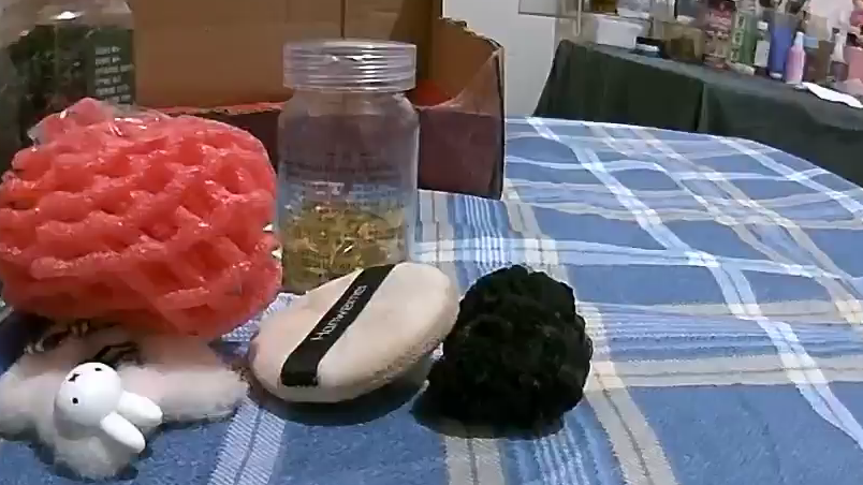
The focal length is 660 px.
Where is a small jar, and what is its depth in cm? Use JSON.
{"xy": [348, 127], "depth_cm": 18.2}
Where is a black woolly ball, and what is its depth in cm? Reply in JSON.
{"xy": [514, 359], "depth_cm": 13.9}
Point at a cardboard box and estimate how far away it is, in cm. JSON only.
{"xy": [217, 11], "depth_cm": 47.9}
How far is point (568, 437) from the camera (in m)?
0.145
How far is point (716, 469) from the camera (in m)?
0.133
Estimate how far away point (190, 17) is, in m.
0.479
